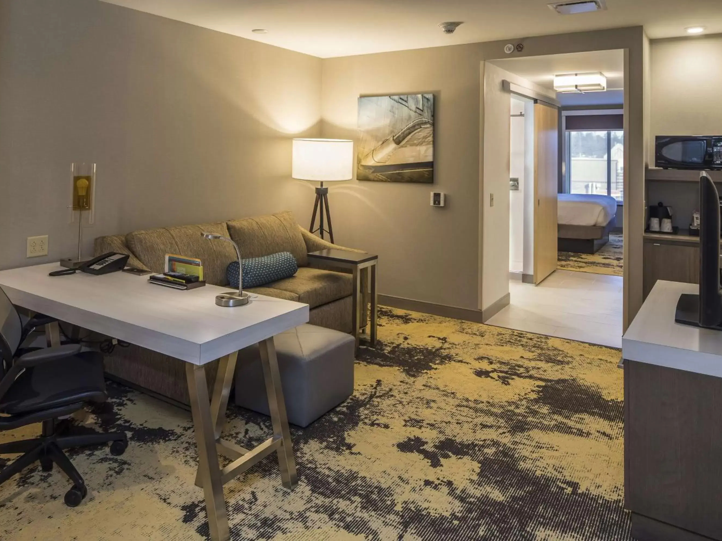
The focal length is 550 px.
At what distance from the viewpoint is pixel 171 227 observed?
3.92 meters

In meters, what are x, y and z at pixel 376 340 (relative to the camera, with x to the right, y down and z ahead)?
(0.12, 0.54, 4.23)

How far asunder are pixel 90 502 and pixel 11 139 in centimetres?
202

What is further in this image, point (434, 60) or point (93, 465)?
point (434, 60)

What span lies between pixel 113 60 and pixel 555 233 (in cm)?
549

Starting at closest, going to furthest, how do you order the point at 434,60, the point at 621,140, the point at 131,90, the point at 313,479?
1. the point at 313,479
2. the point at 131,90
3. the point at 434,60
4. the point at 621,140

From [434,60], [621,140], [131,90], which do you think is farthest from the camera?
[621,140]

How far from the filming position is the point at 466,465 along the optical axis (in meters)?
2.52

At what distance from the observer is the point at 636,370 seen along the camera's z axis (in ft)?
6.27

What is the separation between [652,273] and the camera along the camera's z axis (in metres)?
4.07

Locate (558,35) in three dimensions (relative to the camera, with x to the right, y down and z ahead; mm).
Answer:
(1497, -1777, 4171)

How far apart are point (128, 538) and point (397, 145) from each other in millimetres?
3820

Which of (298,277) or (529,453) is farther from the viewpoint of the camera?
(298,277)

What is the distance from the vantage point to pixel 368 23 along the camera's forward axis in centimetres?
385

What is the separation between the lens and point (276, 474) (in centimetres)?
244

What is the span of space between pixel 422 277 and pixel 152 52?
2809mm

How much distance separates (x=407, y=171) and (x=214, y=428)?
10.6ft

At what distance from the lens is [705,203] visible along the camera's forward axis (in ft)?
6.32

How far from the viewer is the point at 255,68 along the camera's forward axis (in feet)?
14.9

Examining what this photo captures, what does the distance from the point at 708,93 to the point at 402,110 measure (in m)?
2.39

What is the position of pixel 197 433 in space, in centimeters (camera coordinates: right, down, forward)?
(-59, 59, 199)

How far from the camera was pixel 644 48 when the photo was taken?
3946 mm
